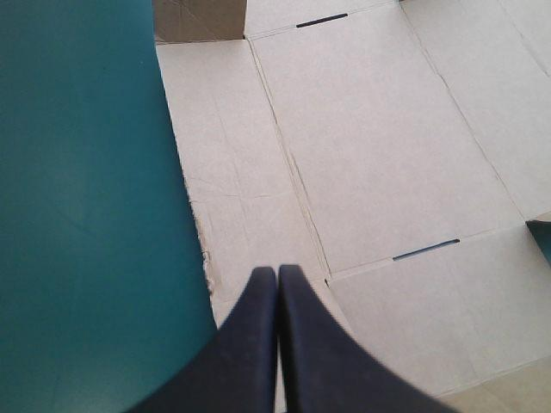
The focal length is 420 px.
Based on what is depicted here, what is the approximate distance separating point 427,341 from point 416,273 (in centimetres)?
5.1

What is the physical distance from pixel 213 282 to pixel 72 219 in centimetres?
13.4

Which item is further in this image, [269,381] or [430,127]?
[430,127]

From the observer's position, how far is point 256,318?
0.287 ft

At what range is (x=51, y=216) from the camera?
1.208ft

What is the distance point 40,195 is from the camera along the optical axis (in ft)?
1.233

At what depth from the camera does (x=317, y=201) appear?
369 mm

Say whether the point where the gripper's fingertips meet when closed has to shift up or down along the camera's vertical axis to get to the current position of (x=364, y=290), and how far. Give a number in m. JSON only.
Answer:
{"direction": "down", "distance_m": 0.052}

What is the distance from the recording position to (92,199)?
0.373m

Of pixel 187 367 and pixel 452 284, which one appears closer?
pixel 187 367

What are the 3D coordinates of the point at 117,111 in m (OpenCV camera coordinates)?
(-0.148, -0.070, 0.408)

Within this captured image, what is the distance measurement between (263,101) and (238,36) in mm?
83

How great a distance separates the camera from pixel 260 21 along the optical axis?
17.67 inches

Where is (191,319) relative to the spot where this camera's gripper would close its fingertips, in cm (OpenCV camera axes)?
(-6.4, 7.3, 21.2)

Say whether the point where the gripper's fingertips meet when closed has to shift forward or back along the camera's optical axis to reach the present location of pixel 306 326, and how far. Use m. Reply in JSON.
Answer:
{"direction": "back", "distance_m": 0.036}

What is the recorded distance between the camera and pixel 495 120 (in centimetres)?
39.5

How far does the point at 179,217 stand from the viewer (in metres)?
0.366

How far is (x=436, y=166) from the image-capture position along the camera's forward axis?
379 mm

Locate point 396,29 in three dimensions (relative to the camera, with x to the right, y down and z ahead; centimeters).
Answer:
(12.7, -16.0, 44.0)

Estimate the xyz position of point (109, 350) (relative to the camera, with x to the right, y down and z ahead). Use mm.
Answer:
(-123, 125, 325)

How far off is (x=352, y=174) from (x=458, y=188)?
91 millimetres

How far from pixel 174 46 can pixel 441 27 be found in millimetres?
273

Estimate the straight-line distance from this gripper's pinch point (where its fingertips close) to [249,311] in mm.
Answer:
31

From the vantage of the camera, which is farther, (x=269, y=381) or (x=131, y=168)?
(x=131, y=168)

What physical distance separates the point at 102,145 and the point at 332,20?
0.263m
